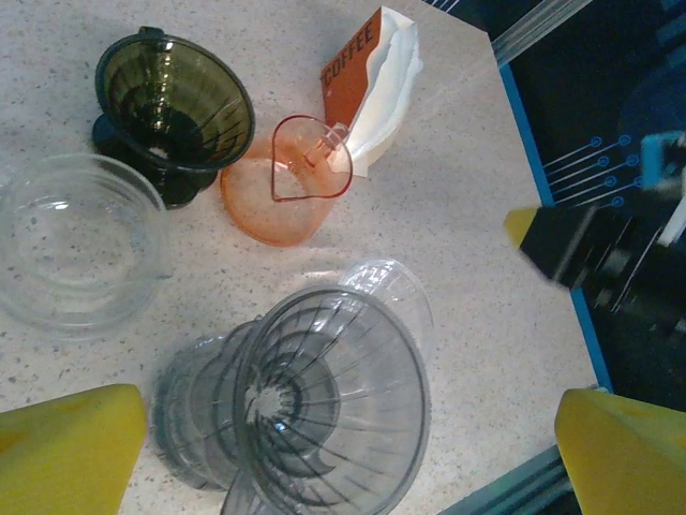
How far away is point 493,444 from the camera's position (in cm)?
47.7

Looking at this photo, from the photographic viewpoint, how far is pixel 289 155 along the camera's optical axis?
0.412 meters

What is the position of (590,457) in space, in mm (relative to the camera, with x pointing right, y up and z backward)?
(49, -39, -81)

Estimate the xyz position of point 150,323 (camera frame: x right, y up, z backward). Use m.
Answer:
(-0.143, -0.049, -0.309)

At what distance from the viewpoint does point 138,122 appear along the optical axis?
0.309 meters

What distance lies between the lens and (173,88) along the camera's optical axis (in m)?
0.316

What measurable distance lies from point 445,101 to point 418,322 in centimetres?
36.2

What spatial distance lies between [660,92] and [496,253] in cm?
36.7

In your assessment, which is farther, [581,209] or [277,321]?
[581,209]

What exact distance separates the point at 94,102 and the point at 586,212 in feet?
1.244

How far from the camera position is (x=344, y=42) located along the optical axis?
0.537 meters

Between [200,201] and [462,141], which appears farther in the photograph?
[462,141]

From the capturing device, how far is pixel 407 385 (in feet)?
0.716

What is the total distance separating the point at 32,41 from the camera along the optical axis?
0.319 m

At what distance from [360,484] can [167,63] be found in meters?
0.303

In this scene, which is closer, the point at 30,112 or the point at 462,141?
the point at 30,112

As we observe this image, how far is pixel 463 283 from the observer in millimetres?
532

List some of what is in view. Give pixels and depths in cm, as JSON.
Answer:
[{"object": "smoky grey ribbed dripper", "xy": [322, 392], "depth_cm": 24.3}, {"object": "filters", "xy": [375, 86], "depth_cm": 40.7}]
